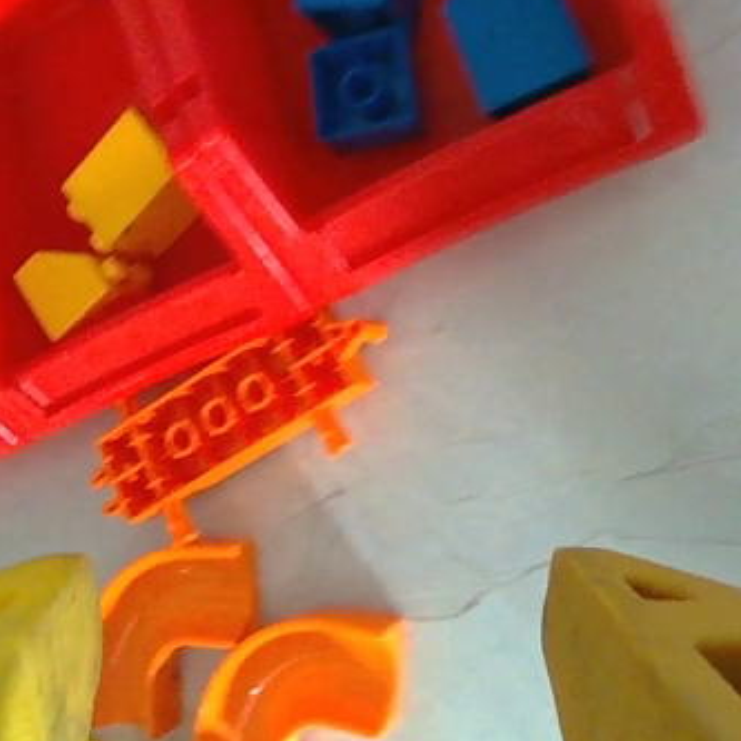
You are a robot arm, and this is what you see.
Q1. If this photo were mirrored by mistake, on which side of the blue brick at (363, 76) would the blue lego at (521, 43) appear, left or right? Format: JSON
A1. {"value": "left"}

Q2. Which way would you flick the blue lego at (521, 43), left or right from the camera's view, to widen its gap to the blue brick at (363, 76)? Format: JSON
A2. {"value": "right"}

